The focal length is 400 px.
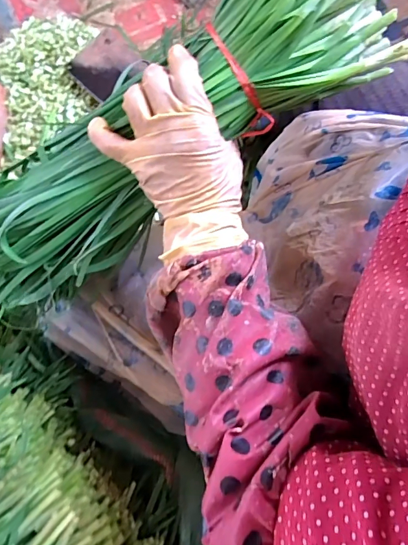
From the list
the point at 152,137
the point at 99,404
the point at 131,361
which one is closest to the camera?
the point at 152,137

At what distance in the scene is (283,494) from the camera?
222mm

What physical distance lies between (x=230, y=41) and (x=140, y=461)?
456mm

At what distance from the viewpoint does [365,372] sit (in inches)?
9.15

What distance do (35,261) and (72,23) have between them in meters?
0.502

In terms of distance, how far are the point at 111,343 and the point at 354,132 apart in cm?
35.3

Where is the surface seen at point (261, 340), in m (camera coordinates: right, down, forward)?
(0.040, 0.043, 0.267)

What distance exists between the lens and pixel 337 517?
188mm

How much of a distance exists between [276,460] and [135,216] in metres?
0.214

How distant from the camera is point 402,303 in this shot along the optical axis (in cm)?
19.6

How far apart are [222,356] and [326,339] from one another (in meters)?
0.099

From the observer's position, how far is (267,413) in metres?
0.258

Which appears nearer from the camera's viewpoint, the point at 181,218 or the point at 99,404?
the point at 181,218

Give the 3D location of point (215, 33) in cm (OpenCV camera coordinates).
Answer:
(1.1, -18.1, 28.3)

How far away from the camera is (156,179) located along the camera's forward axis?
0.967 ft

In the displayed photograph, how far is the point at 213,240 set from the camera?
0.940 feet

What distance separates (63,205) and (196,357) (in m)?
0.170

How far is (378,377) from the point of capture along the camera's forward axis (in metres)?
0.226

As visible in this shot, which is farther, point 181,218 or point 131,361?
point 131,361

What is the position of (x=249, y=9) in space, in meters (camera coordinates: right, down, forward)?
(0.034, -0.189, 0.265)

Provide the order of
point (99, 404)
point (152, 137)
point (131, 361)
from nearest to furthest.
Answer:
1. point (152, 137)
2. point (131, 361)
3. point (99, 404)

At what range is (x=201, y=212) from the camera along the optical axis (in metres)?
0.290

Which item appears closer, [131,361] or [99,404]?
[131,361]
